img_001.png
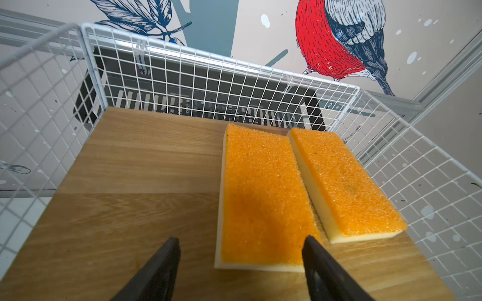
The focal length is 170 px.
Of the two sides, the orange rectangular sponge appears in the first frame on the right.
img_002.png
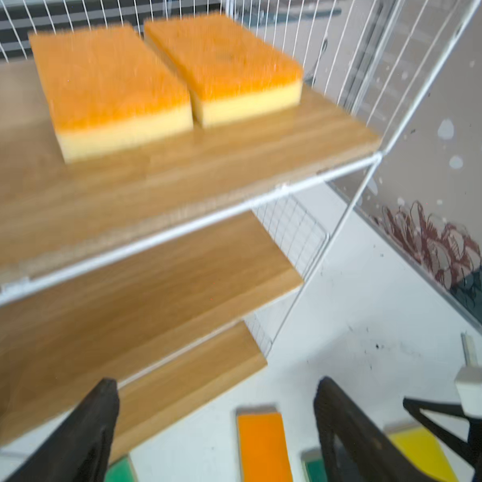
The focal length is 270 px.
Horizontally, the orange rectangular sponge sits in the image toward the left.
